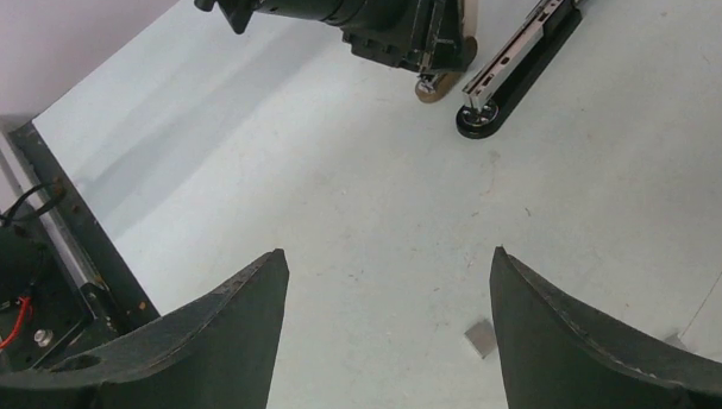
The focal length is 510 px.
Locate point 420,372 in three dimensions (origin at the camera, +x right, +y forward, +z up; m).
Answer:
(0.038, 0.323, -0.107)

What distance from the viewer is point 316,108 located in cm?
48.2

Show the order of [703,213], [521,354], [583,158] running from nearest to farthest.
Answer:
[521,354], [703,213], [583,158]

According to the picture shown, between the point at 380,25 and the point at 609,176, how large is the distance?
0.189m

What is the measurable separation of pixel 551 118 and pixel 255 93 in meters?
0.291

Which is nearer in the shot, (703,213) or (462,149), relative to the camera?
(703,213)

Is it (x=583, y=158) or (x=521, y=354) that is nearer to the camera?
(x=521, y=354)

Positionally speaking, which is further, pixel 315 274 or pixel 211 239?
pixel 211 239

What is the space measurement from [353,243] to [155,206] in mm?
211

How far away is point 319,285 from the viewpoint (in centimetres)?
38.2

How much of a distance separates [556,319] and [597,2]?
0.428m

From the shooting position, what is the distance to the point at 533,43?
40.3cm

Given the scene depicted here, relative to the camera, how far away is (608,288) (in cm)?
30.8

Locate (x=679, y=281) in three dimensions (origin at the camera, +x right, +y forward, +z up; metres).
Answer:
(0.192, 0.295, -0.046)

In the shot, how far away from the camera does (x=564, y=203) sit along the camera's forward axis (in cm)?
34.7

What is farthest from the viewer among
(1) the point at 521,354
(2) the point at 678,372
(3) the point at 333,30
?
(3) the point at 333,30

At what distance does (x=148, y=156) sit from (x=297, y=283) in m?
0.244

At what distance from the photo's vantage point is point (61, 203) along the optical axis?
54.1 cm

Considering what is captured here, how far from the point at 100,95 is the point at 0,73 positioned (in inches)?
6.26

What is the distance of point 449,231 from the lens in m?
0.368

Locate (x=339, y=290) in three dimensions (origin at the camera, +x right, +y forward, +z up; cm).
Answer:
(-1.5, 37.3, -6.3)

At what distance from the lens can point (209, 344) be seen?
0.088 metres

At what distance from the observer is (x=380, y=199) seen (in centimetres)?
40.3
